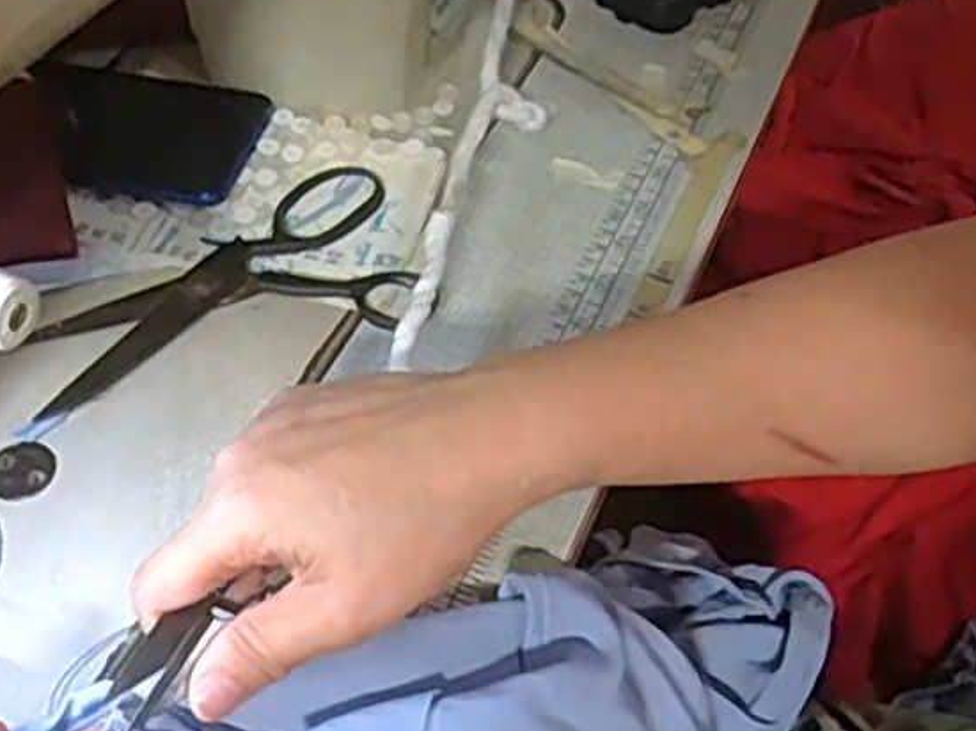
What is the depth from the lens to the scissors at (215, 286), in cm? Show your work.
Opposite edges: (34, 415), (411, 285)
Real span parallel to the image plane ≈ 16.0 cm
Span in pixels = √((411 - 34)² + (415 - 285)²) = 399 px
Focal length ≈ 1120 px
Distance from the camera = focal length · real span / span in pixels = 1120 · 16.0 / 399 = 44.9 cm
